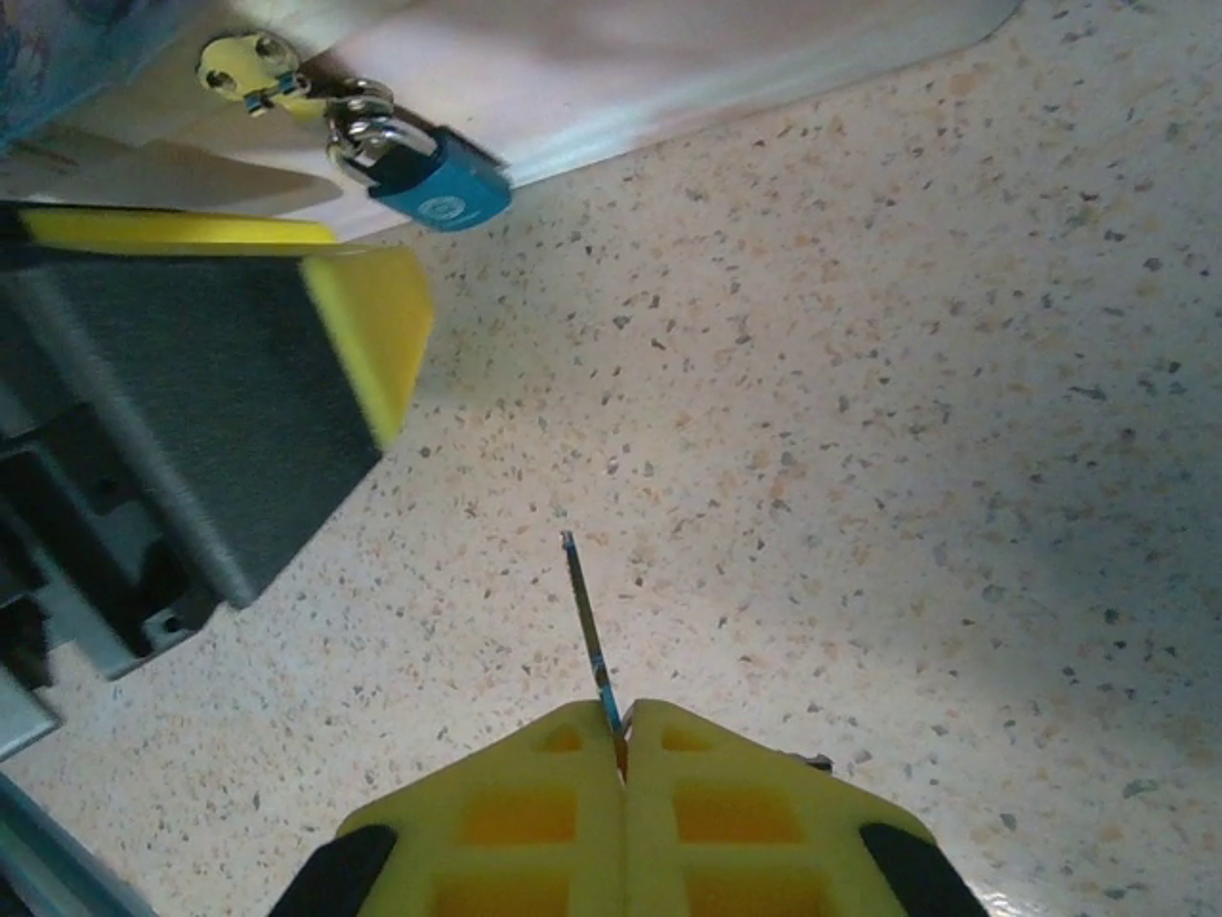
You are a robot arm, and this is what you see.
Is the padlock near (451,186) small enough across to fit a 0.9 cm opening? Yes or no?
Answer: No
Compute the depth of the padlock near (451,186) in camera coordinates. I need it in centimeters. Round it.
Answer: 17 cm
